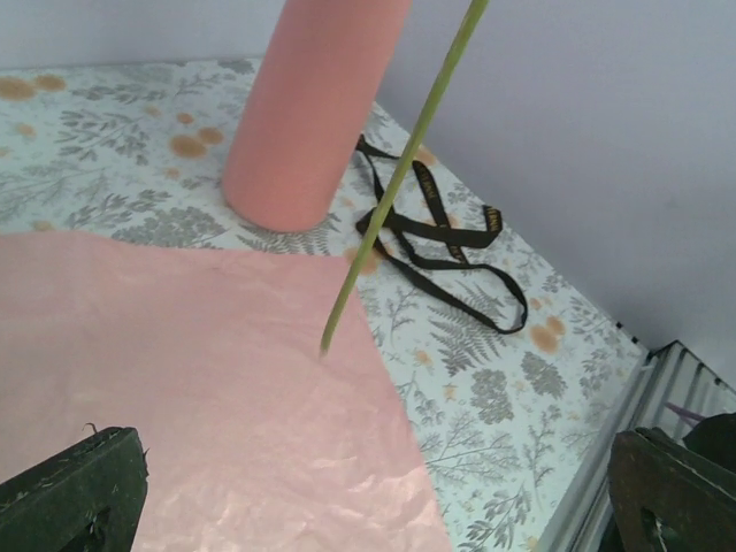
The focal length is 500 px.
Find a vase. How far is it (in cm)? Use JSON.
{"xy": [335, 37], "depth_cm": 39.2}
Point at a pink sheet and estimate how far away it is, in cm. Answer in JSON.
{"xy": [154, 339], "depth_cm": 40.4}
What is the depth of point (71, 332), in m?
0.376
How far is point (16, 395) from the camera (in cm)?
33.4
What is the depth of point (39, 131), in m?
0.495
